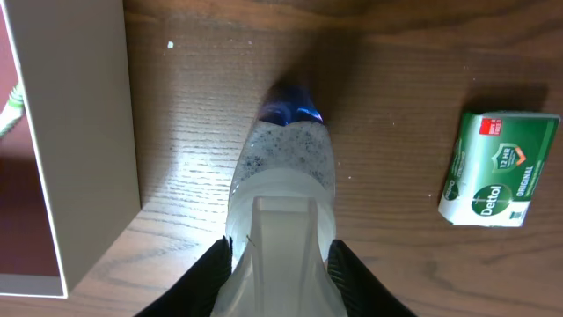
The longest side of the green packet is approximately 8.5cm.
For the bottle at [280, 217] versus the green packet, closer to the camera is the bottle.
